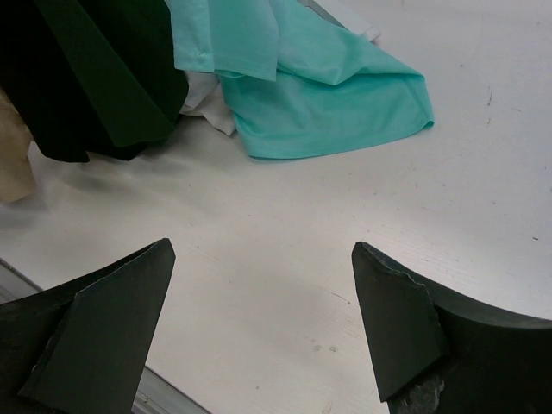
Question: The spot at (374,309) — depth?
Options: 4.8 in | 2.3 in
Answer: 4.8 in

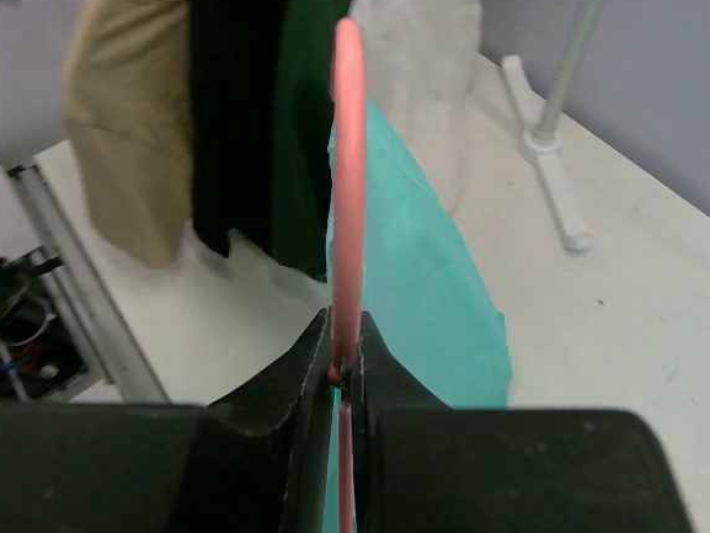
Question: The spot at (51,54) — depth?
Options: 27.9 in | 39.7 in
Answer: 27.9 in

